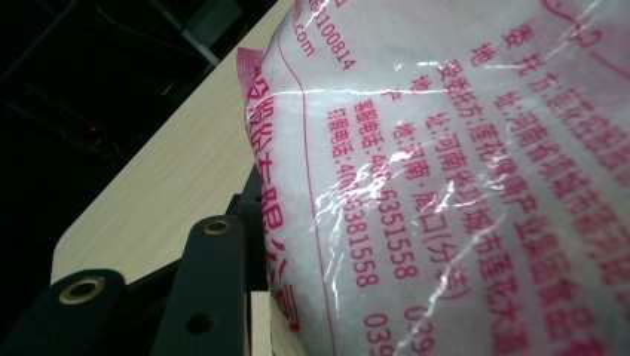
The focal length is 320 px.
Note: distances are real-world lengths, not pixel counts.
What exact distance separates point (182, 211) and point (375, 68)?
0.919 feet

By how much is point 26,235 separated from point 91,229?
1051 mm

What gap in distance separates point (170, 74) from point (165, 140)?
1.49m

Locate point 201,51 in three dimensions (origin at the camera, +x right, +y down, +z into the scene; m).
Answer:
(-0.520, -0.588, 1.488)

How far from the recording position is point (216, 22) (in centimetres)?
144.8

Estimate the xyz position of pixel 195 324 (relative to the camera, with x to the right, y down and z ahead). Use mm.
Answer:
(-19, 24, 51)

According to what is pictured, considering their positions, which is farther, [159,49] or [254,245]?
[159,49]

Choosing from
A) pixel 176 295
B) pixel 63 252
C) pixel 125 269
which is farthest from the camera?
pixel 63 252

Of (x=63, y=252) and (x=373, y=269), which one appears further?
(x=63, y=252)

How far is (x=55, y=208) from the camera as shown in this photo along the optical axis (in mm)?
1197

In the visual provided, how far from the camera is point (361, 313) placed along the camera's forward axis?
2.38 inches

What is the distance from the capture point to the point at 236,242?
0.07 metres

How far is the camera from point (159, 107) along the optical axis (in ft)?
4.94

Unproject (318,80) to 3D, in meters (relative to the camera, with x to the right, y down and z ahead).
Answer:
(0.001, -0.025, 0.084)

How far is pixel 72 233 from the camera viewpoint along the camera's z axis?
0.42m

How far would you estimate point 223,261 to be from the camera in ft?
0.21

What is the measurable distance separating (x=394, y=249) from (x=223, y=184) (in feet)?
0.84

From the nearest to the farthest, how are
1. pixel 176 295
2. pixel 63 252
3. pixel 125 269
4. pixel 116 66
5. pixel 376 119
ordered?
pixel 176 295
pixel 376 119
pixel 125 269
pixel 63 252
pixel 116 66

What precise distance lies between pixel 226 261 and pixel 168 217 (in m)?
0.29

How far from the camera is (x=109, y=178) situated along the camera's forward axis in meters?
1.32

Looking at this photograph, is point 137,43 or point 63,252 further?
point 137,43

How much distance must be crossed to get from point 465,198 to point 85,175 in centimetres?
153.4

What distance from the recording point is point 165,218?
323 mm
